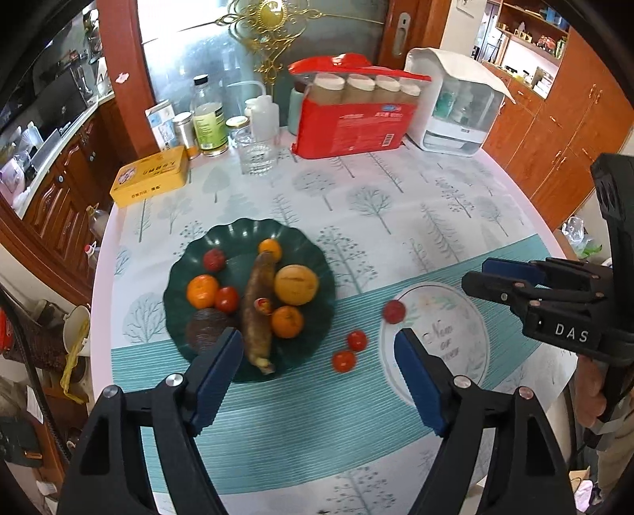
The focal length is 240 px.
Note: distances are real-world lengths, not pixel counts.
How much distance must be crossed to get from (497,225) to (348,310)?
0.437 meters

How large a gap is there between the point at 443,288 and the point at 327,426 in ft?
0.912

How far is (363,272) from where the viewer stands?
367 mm

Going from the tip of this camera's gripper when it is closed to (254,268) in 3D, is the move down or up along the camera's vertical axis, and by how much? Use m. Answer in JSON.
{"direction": "up", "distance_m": 0.035}

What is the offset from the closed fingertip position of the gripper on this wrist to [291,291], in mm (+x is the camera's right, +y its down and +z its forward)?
(-29, -8, 160)

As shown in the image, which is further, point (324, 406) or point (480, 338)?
point (480, 338)

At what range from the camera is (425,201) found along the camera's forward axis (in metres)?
0.463

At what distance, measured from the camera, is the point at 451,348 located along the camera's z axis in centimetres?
31.4

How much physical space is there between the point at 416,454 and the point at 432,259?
0.314 metres

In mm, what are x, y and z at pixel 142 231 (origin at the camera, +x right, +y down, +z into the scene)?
(-333, -72, 379)

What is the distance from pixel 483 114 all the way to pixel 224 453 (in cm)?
91.1

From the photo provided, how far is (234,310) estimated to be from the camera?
0.299 m

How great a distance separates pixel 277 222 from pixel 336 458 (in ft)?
1.127

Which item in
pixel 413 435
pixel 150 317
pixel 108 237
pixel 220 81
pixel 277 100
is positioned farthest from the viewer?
pixel 277 100

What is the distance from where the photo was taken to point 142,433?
0.706 feet

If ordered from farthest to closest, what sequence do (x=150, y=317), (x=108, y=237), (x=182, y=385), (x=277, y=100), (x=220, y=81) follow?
(x=277, y=100), (x=220, y=81), (x=108, y=237), (x=150, y=317), (x=182, y=385)

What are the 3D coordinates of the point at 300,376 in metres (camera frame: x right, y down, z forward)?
(-0.019, 0.136, 0.286)

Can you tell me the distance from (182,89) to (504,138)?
2.320 meters

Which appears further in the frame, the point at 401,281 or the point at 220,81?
the point at 220,81

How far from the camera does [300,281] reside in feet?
0.957

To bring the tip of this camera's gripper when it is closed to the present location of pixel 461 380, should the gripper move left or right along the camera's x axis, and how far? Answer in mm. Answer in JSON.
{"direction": "right", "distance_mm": 54}

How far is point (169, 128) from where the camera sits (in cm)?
44.1

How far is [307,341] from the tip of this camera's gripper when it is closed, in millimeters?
168

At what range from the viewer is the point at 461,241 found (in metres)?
0.418

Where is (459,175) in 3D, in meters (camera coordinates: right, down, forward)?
(0.380, -0.248, 0.532)

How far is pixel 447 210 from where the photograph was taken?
457 mm
